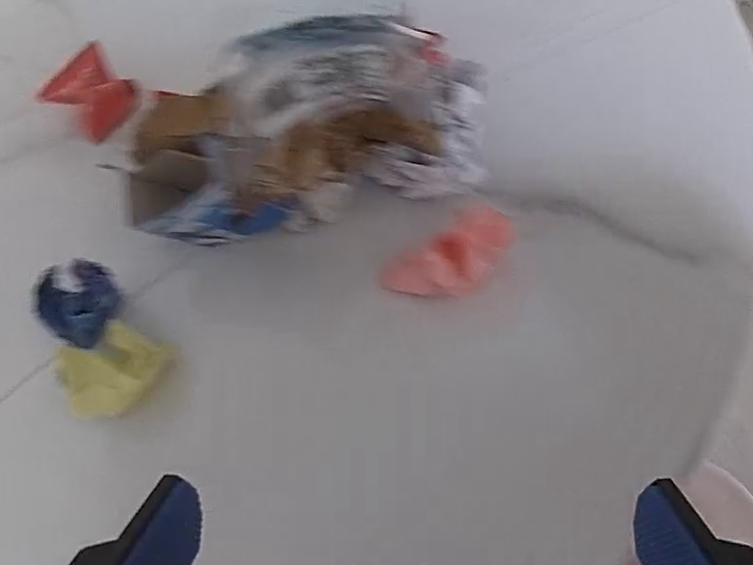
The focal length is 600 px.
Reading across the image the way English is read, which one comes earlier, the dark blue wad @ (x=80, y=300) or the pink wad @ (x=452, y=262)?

The dark blue wad.

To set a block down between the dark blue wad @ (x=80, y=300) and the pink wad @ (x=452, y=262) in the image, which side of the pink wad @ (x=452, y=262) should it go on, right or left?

Left.

